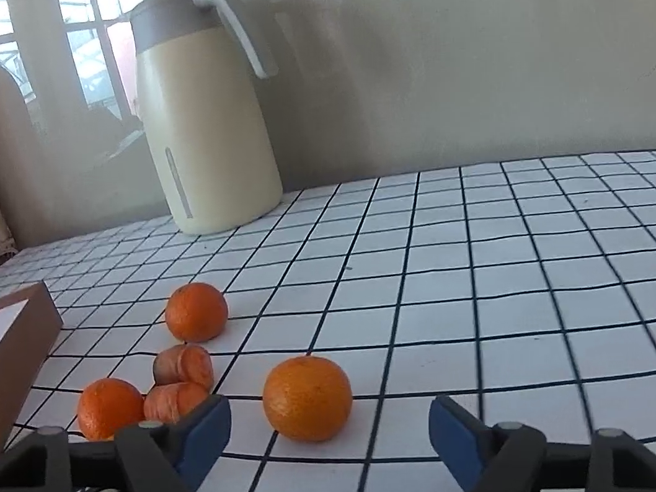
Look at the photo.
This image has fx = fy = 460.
Question: Would the tangerine at 308,393 make it through a 2 centimetres-wide passage? (Y/N)
Answer: N.

Question: Estimate depth: the tangerine at 308,393. Reply in plain English.
Answer: It's 18.8 centimetres away.

